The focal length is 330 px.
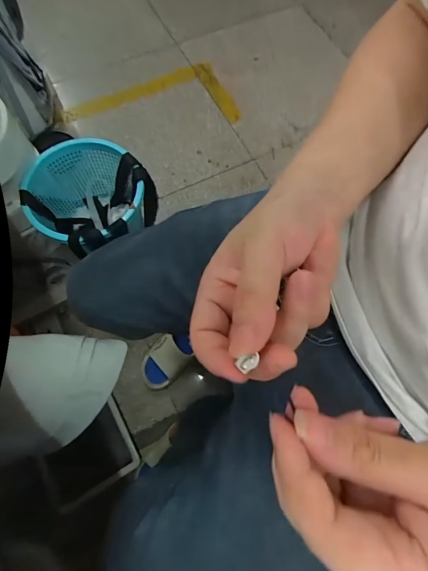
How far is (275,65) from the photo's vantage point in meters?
1.189

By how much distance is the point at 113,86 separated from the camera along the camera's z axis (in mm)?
1244

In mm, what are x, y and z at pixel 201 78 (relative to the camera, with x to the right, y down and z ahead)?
(-44, -724, 1164)

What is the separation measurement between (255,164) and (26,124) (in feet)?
2.339

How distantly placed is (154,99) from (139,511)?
1.180 meters

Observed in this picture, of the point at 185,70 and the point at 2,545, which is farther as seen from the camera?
the point at 185,70

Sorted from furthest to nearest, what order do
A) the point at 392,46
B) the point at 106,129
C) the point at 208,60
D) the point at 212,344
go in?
the point at 208,60 → the point at 106,129 → the point at 392,46 → the point at 212,344

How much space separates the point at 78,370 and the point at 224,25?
146.3 cm

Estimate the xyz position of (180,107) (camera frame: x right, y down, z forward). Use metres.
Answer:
(-0.112, -0.600, 1.119)

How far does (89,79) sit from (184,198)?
0.605 m

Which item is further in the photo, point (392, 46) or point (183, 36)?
point (183, 36)

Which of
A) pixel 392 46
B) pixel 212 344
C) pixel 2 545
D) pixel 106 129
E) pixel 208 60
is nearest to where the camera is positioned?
pixel 212 344

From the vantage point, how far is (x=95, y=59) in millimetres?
1142

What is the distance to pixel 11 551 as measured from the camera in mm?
704

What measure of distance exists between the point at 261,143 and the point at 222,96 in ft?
0.812

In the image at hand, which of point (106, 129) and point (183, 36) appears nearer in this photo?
point (106, 129)

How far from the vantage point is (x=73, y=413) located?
0.377 m

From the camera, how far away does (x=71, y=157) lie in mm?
803

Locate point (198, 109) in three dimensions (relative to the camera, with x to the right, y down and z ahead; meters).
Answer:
(-0.053, -0.598, 1.130)

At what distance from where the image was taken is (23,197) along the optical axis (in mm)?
735

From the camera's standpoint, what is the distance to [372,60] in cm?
26.2

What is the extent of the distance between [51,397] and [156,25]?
1366 mm

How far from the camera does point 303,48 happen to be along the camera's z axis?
1.229m
